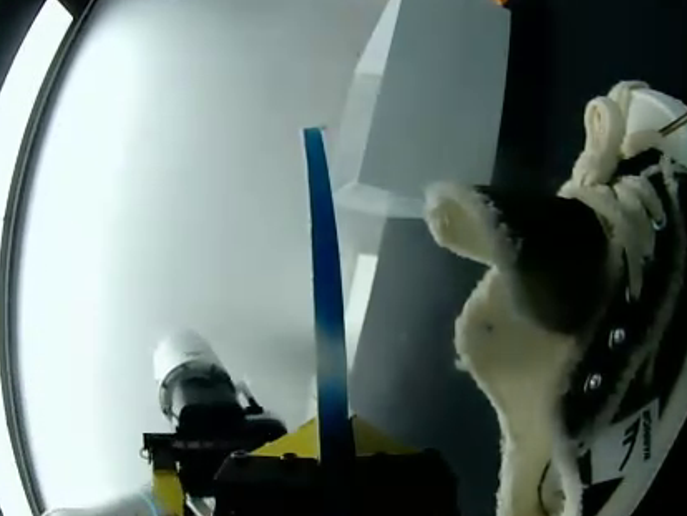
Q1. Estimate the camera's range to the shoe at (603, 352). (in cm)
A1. 8.9 cm.

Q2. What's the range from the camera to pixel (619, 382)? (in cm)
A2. 8.9 cm.

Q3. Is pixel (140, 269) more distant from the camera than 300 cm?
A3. No.

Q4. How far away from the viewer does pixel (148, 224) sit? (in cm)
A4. 145.7 cm.

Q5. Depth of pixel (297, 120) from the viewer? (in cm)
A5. 153.6 cm.

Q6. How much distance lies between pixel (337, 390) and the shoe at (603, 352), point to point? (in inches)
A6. 3.4 in.

